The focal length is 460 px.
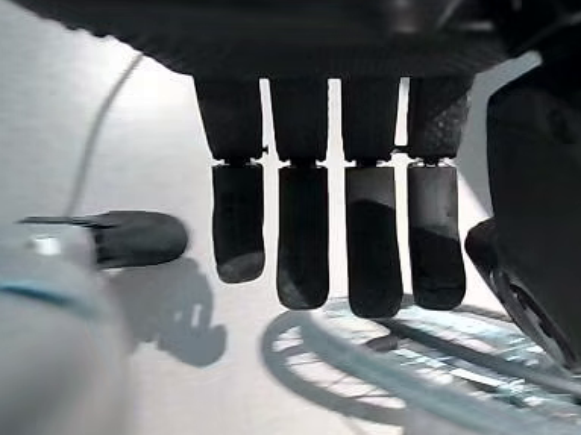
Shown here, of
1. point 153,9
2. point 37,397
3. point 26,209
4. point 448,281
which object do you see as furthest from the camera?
point 26,209

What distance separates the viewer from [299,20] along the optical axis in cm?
6.3

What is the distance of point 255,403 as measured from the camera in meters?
0.652

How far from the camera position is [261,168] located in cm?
14.9

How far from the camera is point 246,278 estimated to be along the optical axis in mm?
146

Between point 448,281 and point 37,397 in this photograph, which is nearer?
point 448,281

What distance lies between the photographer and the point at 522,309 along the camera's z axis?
3.51 inches

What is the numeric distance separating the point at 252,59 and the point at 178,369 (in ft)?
1.999

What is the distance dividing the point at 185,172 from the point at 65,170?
0.136 metres

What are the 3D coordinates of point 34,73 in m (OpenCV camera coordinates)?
(-0.295, -0.168, 0.584)

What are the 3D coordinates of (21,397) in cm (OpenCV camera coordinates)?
(-11.5, 7.8, 21.3)

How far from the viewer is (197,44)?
0.238 ft

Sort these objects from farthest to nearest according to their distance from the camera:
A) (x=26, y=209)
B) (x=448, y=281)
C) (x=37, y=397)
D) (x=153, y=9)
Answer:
(x=26, y=209), (x=37, y=397), (x=448, y=281), (x=153, y=9)

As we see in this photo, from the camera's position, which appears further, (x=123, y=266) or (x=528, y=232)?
(x=123, y=266)

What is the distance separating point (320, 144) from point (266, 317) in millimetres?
547

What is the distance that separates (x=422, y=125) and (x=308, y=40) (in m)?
0.071

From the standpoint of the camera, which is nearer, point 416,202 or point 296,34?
point 296,34

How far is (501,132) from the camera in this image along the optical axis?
0.069 m

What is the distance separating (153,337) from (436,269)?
55.2 centimetres

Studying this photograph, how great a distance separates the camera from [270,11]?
0.062 m

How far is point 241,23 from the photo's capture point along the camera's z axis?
6.5 cm

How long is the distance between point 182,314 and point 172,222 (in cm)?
12.6

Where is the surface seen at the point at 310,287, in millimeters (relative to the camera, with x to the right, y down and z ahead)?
(6, 21, 141)
